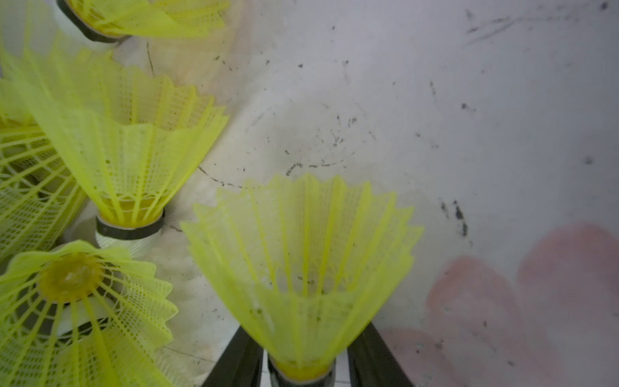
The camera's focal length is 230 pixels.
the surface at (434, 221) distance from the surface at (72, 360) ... 165 mm
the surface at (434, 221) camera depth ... 90 mm
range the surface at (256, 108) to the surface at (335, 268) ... 75 mm
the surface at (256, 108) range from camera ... 104 mm
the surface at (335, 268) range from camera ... 98 mm
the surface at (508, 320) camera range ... 86 mm
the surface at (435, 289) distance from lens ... 91 mm
